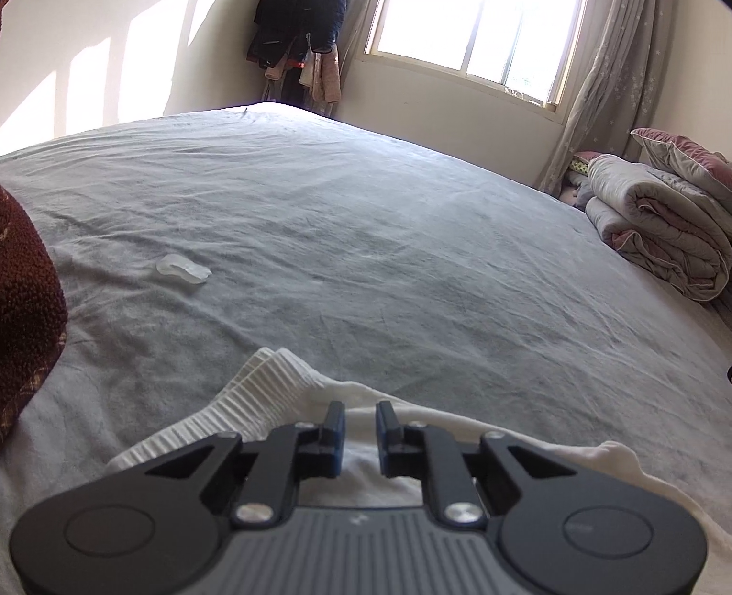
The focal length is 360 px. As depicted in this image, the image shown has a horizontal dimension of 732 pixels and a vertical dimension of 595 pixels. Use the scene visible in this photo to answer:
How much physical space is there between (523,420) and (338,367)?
0.437 ft

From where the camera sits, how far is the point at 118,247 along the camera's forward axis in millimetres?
265

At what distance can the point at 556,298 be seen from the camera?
422 millimetres

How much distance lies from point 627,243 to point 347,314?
989 millimetres

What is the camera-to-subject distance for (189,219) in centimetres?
34.4

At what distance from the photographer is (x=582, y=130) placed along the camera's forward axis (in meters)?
1.846

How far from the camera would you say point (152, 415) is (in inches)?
5.95

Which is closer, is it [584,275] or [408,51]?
[584,275]

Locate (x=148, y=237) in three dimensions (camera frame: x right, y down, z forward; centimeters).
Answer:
(-20.4, -6.0, 29.0)

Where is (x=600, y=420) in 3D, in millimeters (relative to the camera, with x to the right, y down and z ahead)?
(197, 98, 239)

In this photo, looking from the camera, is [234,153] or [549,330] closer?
[549,330]

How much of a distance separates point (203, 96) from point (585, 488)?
2.415 metres

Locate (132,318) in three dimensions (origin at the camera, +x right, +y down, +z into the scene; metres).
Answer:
(-0.153, 0.011, 0.199)

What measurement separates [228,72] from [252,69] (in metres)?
0.266

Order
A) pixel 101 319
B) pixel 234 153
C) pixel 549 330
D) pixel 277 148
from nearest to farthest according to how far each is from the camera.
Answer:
pixel 101 319 → pixel 549 330 → pixel 234 153 → pixel 277 148

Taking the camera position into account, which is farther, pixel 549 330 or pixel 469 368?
pixel 549 330

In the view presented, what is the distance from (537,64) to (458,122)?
82.3 cm

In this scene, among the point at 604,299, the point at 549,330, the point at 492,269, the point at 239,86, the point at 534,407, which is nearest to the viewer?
the point at 534,407

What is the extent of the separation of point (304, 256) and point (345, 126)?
124.3cm

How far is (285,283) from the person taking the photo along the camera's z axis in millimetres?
288

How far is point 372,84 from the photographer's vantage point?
2251mm

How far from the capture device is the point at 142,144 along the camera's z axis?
60.0cm

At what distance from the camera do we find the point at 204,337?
0.207m
